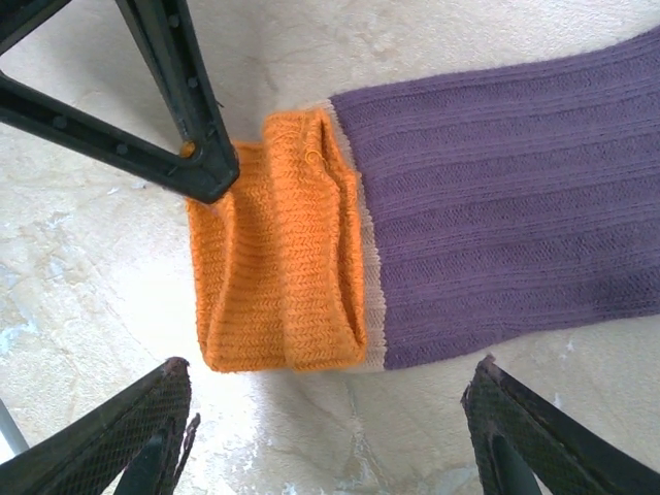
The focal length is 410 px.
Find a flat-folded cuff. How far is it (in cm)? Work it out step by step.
Pixel: (278, 258)
Edges: (268, 116), (284, 368)
Size in the image = sqrt((284 - 268)**2 + (368 - 116)**2) = 253 px
True size ~ 7.7 cm
Distance from the camera = focal length * true size / size in the image = 410 * 7.7 / 253 = 12.5 cm
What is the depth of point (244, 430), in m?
0.130
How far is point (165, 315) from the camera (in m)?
0.139
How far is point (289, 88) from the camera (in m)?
0.150
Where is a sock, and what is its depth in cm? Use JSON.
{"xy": [516, 196], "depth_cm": 12.5}
